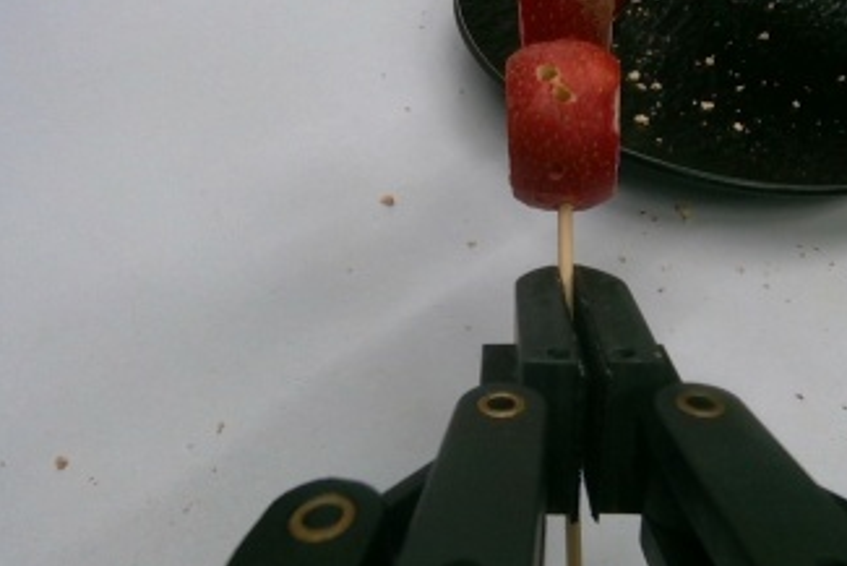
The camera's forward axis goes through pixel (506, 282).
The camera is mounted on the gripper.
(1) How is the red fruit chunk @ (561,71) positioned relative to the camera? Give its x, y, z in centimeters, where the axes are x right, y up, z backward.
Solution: (0.9, 3.3, -9.0)
